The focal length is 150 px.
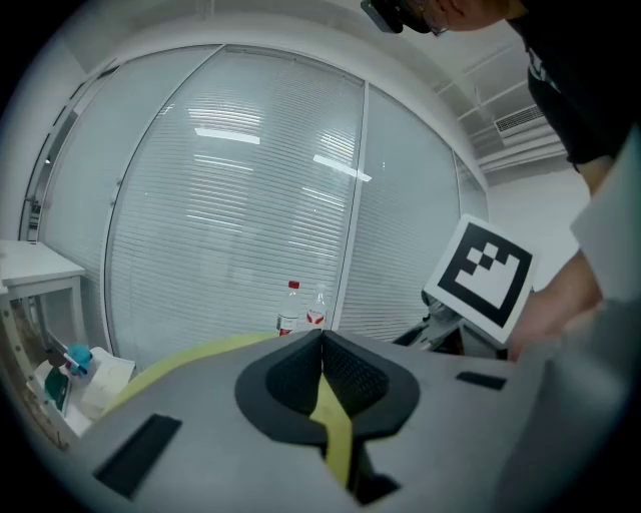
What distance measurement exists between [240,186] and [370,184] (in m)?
0.609

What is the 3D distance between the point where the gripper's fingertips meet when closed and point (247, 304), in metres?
0.550

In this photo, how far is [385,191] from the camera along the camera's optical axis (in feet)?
2.444

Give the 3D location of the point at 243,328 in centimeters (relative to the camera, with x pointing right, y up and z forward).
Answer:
(-31.1, -29.7, 54.5)

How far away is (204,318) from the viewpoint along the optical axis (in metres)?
0.494

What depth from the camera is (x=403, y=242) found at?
2.579 ft

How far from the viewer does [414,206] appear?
81.9 cm

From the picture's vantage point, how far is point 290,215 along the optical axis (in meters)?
0.604

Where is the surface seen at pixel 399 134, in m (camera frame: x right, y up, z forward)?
(0.542, 0.831, 0.801)

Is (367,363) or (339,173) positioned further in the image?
(339,173)

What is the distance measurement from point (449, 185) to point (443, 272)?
1.478 metres

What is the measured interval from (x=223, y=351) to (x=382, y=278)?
73.1 centimetres

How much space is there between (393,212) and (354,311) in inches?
22.00

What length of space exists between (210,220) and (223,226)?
0.059 metres

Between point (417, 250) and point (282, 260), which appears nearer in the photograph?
point (282, 260)

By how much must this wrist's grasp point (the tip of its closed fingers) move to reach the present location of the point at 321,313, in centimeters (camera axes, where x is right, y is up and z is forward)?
(-0.5, -12.3, 33.5)

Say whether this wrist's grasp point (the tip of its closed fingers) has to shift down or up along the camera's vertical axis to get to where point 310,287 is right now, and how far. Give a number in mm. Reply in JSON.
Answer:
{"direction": "down", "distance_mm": 81}

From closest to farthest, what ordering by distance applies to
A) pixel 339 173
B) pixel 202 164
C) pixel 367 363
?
pixel 367 363
pixel 202 164
pixel 339 173

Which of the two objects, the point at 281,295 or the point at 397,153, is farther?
the point at 397,153

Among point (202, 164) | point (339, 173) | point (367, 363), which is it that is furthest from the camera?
point (339, 173)

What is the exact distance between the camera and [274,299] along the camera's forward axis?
588 mm

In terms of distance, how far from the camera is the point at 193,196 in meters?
0.472

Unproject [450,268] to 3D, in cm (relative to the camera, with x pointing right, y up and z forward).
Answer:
(8.9, -0.8, 8.4)

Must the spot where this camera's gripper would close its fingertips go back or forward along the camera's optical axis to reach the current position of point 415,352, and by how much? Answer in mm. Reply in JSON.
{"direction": "back", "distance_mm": 48}

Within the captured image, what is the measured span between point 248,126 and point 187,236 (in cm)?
55.1

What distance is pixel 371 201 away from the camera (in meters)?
0.716

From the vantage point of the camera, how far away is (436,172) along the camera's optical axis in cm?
91.9
